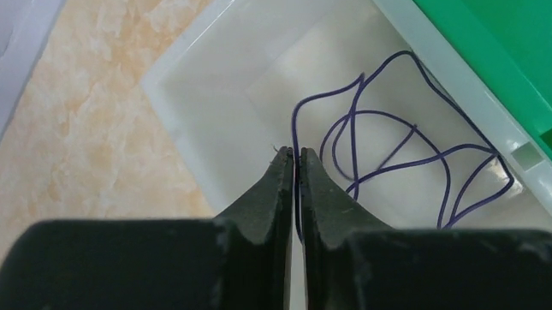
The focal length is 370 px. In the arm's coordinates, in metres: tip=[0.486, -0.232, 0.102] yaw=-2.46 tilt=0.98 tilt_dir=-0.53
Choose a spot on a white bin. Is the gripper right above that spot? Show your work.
White bin: pixel (312, 14)
Spot straight below the gripper: (356, 145)
Error right in the image ≈ -0.019 m
Error up in the image ≈ 0.073 m
Image right, in the arm's axes = (cos(yaw), sin(yaw)) = (cos(-2.46), sin(-2.46)) = (-0.777, -0.630)
Image up, in the arm's axes = (-sin(yaw), cos(yaw)) = (0.630, -0.777)
Move = error right × image right + error up × image up = -0.019 × (-0.777, -0.630) + 0.073 × (0.630, -0.777) = (0.061, -0.045) m
New position = tip + move = (0.486, -0.232) + (0.061, -0.045) = (0.547, -0.277) m
Length of the move = √(0.061² + (-0.045)²) = 0.076 m
Lined up (within 0.02 m)? 0.076 ≥ 0.02, so no
